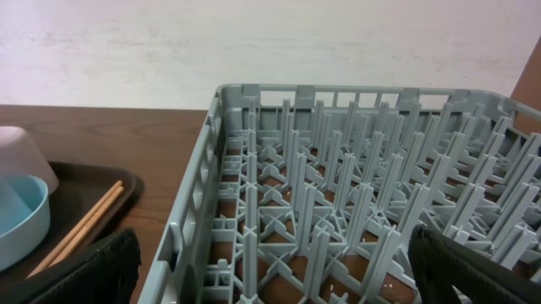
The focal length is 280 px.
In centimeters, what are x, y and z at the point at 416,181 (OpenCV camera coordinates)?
(21.7, 4.4, 39.9)

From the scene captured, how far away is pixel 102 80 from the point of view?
572 mm

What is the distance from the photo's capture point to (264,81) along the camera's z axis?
0.58 meters

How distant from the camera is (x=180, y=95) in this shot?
1.940ft

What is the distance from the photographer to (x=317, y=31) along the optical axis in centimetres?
52.9

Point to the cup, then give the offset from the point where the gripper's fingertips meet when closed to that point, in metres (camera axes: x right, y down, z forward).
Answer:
[20, 156], offset (-0.283, -0.028, 0.216)

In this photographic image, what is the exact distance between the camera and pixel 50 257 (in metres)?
0.27

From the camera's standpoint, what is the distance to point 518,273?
269 millimetres

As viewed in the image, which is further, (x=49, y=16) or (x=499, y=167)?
(x=49, y=16)

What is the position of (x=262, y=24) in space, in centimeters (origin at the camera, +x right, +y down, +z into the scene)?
(-1.1, -24.3, 52.3)

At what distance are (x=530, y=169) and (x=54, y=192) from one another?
1.952 feet

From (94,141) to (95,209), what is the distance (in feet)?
0.67

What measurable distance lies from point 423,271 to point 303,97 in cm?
40.1

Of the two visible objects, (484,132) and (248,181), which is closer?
(248,181)

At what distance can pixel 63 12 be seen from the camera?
508 mm

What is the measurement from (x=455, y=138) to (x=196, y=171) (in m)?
0.32

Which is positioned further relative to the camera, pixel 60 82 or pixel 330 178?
pixel 60 82

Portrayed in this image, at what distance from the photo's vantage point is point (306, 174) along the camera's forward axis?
0.40m
